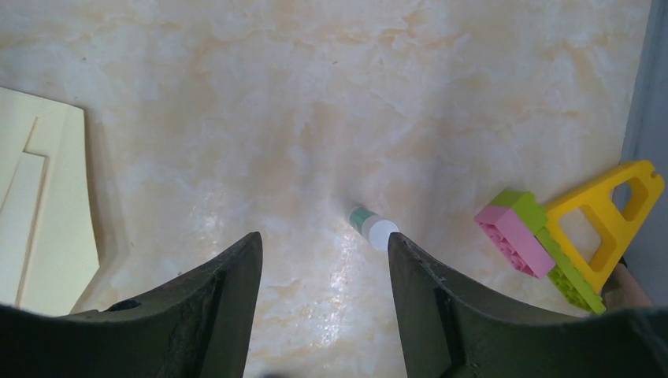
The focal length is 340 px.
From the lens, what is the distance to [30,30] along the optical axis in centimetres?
25.0

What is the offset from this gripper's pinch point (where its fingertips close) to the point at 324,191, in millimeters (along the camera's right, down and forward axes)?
(-4, -20, 136)

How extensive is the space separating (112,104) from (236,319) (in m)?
0.234

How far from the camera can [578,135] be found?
0.313 metres

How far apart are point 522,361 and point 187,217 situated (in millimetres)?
265

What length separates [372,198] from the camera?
0.291m

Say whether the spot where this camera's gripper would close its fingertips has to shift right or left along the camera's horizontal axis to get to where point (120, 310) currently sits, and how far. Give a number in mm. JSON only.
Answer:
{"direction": "left", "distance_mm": 39}

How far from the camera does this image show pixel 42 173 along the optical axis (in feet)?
0.837

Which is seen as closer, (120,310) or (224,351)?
(120,310)

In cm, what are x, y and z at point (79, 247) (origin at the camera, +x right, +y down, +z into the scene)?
(-19.9, 4.4, 26.2)

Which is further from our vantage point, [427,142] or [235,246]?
[427,142]

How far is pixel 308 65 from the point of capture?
277 millimetres

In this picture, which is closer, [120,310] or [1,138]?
[120,310]

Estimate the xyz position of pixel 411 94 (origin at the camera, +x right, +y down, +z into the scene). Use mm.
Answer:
(66, -83, 290)

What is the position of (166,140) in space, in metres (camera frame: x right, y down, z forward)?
(-0.132, -0.040, 0.267)

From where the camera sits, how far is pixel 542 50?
0.996 ft

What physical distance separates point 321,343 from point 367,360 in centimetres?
4.5

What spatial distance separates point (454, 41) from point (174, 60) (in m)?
0.232

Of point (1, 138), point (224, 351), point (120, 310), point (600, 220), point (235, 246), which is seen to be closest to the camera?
point (120, 310)

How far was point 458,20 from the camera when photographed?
0.292 meters

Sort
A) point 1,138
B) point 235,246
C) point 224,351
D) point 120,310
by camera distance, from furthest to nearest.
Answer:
point 1,138 → point 235,246 → point 224,351 → point 120,310

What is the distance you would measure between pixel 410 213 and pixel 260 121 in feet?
0.485

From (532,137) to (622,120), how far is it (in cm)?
9.5

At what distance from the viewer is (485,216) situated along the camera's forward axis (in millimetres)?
292

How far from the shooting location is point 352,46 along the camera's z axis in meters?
0.281

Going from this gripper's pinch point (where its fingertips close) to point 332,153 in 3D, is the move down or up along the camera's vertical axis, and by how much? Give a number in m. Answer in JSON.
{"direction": "up", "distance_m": 0.052}

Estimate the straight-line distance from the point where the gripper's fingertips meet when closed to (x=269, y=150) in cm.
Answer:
14.7
